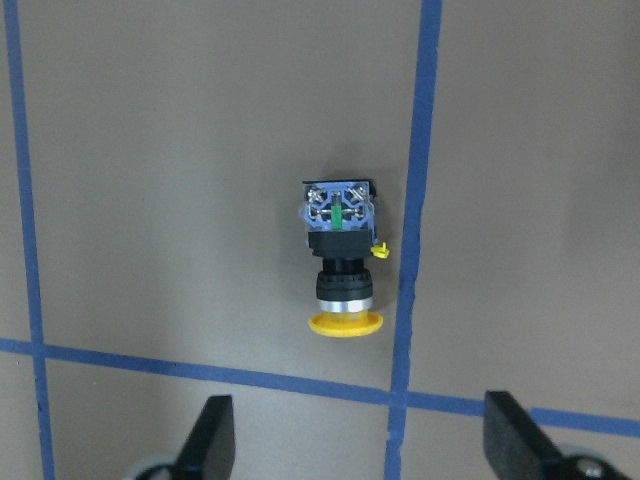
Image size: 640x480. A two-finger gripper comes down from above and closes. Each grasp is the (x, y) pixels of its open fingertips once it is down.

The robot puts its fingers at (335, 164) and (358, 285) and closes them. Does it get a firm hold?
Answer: No

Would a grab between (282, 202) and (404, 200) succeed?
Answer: Yes

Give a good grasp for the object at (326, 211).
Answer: [[296, 255], [409, 249]]

